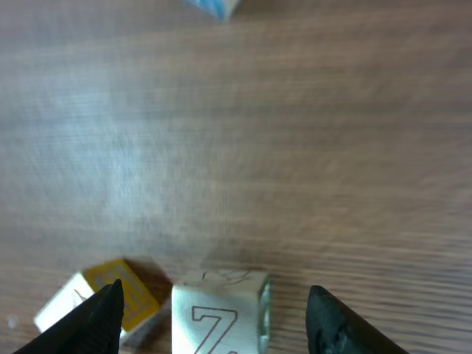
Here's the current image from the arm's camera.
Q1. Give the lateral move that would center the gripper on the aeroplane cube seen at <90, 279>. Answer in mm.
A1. Left 48 millimetres

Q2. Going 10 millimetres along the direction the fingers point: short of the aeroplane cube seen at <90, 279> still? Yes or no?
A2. Yes

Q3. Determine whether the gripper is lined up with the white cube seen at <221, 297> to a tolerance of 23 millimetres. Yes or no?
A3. Yes

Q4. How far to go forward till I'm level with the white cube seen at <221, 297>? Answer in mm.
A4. 11 millimetres

